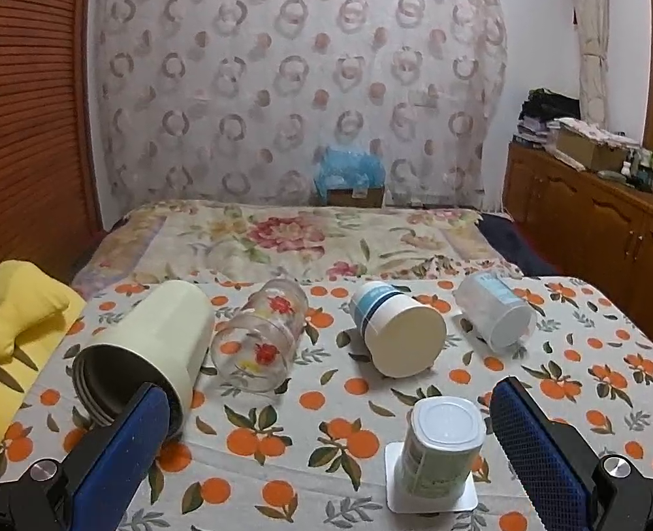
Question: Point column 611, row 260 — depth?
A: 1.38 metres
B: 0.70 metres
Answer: A

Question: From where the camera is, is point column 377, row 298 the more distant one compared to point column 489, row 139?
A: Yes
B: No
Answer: B

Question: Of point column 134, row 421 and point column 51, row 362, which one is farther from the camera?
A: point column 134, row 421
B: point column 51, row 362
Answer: B

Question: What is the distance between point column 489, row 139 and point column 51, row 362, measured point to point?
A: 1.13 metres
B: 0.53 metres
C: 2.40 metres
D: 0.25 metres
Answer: C

